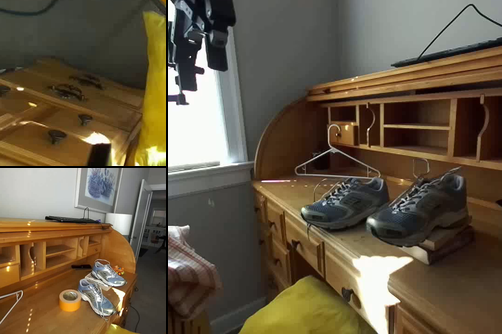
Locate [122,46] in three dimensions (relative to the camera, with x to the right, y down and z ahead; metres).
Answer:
(0.122, -0.112, 1.256)

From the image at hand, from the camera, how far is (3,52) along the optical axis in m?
1.393

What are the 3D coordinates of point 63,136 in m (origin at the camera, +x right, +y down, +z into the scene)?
(-0.032, 0.091, 0.705)

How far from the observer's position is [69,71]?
4.044ft

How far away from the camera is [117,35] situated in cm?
125.7

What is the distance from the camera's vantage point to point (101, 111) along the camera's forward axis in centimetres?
94.4

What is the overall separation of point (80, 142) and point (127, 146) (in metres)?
0.137

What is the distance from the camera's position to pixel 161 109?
2.509 ft

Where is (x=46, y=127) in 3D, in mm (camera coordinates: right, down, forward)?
(-64, 80, 743)

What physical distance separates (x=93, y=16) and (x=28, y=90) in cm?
41.6

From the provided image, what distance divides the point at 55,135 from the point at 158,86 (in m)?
0.214

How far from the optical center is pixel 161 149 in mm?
774

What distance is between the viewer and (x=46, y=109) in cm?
85.1

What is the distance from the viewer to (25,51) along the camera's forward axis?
136.6 cm

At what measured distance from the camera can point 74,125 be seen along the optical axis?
80.3 cm
